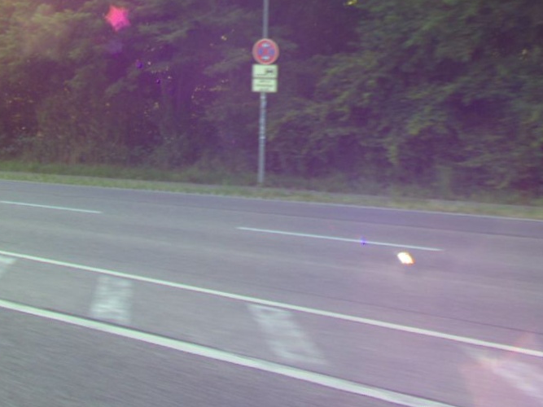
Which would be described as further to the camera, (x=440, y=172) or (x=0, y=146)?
(x=0, y=146)

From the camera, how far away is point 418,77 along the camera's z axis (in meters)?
18.8

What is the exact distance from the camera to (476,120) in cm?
1864

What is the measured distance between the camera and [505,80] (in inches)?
684

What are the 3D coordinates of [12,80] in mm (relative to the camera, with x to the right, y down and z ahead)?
(-9209, -4193, 27997)

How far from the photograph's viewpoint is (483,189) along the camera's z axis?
58.3 feet

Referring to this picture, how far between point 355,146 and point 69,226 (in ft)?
32.5

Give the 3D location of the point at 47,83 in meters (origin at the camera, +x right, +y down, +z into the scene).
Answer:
(-8.01, -4.14, 28.30)

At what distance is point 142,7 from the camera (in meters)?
23.2

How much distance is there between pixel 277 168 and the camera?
2197cm

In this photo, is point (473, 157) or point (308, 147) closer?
point (473, 157)

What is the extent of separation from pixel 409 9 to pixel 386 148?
312 cm

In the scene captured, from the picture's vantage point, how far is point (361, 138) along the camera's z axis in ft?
63.2

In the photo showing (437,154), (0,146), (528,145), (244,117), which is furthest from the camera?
(0,146)

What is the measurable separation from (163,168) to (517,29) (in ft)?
35.9

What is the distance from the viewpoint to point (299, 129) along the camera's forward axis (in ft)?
65.3

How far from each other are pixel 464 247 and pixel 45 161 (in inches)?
807

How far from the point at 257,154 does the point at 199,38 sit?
3942mm

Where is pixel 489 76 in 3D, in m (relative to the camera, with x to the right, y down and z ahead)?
(4.65, -2.68, 17.70)

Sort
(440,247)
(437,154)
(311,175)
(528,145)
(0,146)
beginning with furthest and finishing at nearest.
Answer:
(0,146)
(311,175)
(437,154)
(528,145)
(440,247)

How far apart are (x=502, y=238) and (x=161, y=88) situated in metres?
19.1

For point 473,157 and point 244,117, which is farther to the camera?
point 244,117

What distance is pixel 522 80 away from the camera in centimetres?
1730
